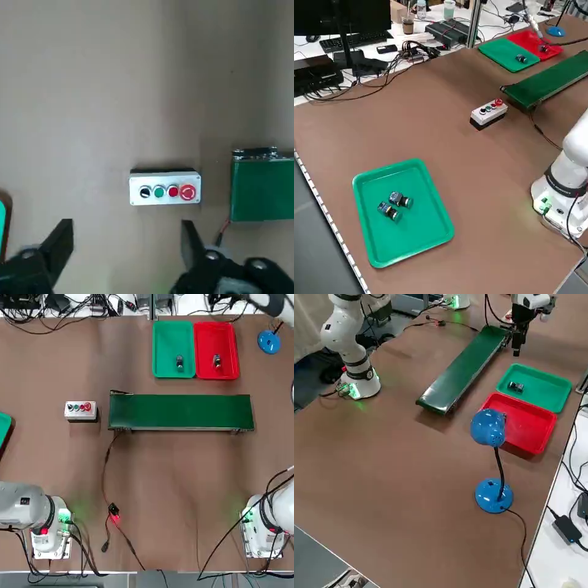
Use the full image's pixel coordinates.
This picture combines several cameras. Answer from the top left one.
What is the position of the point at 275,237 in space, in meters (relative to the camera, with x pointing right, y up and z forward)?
(0.365, -0.259, 0.676)

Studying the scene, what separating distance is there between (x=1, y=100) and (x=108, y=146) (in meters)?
0.287

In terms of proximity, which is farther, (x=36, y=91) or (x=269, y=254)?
(x=269, y=254)

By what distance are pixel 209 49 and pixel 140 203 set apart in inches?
16.05

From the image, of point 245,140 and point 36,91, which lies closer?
point 36,91

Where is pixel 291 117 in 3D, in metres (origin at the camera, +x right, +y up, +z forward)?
(0.372, 0.075, 0.618)

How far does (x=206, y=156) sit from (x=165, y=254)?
0.303m

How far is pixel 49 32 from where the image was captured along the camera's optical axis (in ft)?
1.822

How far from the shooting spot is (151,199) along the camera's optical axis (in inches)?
22.07

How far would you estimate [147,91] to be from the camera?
0.590m

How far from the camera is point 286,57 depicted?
23.26 inches

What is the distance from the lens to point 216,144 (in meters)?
0.622

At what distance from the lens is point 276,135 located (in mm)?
624

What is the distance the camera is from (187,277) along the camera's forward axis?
8.4cm

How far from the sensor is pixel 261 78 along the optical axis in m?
0.597

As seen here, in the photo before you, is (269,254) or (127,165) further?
(269,254)

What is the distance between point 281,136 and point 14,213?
74.0 centimetres

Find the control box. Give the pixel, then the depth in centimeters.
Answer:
[164,186], 56.3 centimeters
